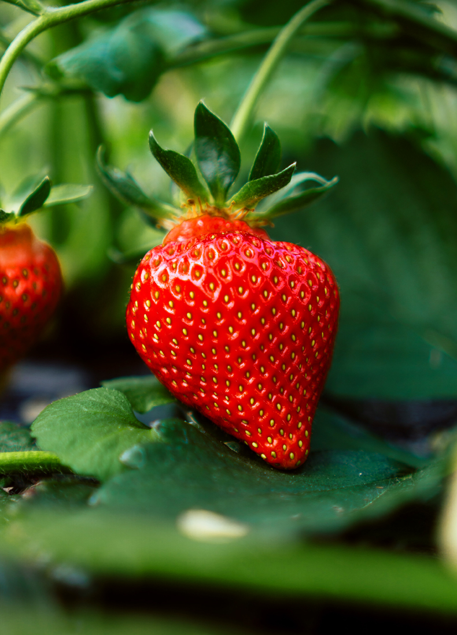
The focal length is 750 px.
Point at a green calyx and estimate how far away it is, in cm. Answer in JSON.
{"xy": [219, 178], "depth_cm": 12.3}
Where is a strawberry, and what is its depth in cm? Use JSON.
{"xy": [233, 294], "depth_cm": 11.4}
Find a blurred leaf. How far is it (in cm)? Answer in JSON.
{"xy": [128, 52], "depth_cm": 14.8}
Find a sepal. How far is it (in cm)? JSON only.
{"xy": [216, 152], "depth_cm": 12.3}
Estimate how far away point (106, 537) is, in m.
0.08
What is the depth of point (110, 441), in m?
0.10
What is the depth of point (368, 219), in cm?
17.9
